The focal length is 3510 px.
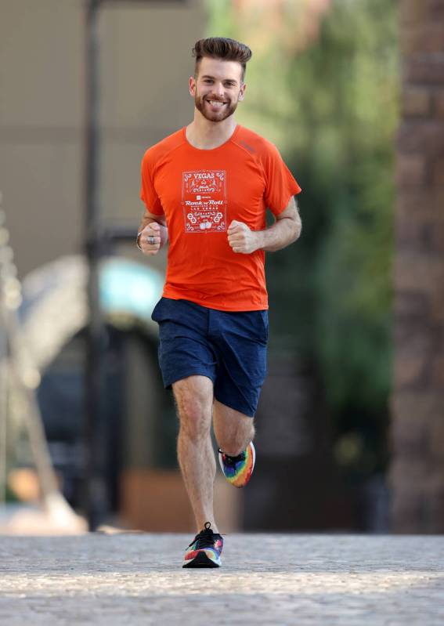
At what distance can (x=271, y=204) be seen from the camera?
14.1 meters

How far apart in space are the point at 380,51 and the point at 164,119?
294 inches

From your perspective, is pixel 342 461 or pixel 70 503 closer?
pixel 70 503

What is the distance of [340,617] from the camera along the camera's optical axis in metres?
10.5

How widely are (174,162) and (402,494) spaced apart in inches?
456

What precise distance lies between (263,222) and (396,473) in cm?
1138

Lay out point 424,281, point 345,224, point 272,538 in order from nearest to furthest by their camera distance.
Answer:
1. point 272,538
2. point 424,281
3. point 345,224

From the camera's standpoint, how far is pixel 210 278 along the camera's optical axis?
13992 millimetres

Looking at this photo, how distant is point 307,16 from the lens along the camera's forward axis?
175 feet

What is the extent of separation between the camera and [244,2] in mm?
53750

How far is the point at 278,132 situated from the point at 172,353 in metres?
38.2

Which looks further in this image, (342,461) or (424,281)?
(342,461)

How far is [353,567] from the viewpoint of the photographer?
13664mm

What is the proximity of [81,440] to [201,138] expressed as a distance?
30.4 metres

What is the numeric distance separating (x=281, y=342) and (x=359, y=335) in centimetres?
317

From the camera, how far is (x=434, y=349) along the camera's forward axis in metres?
25.3

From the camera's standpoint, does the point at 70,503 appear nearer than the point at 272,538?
No

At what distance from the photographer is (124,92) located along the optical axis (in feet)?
149

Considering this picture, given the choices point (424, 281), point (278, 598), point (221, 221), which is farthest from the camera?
point (424, 281)

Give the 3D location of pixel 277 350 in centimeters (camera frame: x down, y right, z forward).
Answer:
(59, 87, 5512)

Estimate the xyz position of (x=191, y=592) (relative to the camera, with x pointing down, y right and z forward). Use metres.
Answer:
(0.93, -0.10, 11.70)

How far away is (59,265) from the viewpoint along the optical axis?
4381 cm

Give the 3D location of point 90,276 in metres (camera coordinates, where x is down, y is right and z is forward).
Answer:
(-0.29, -1.06, 28.33)
